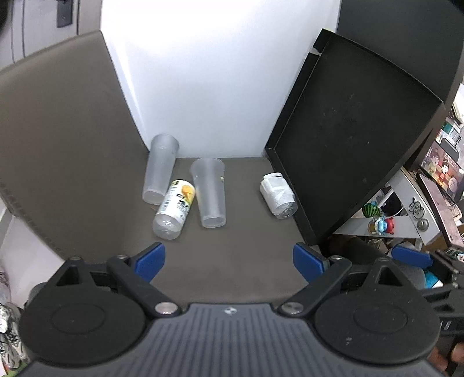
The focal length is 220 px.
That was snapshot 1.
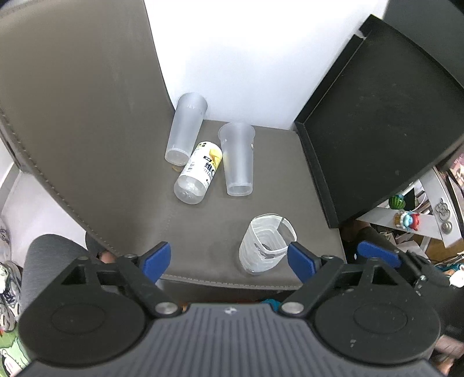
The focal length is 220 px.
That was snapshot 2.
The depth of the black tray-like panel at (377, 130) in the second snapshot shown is 0.362m.
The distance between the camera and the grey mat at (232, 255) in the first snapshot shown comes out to 0.438m.
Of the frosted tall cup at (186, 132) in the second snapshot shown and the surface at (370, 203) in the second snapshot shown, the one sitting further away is the frosted tall cup at (186, 132) in the second snapshot shown.
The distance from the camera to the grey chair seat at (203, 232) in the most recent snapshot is 0.399m.
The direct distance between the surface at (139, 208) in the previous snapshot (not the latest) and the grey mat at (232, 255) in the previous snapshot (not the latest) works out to 0.228m.
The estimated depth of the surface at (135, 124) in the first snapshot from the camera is 0.510m.
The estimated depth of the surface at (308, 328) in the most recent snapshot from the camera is 0.049m.
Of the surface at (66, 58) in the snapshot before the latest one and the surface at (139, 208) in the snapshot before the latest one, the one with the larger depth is the surface at (139, 208) in the snapshot before the latest one.
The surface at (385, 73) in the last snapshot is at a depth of 0.319m.
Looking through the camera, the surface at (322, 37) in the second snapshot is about 0.387m away.
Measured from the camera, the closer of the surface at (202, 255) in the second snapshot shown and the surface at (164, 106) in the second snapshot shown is the surface at (202, 255) in the second snapshot shown.
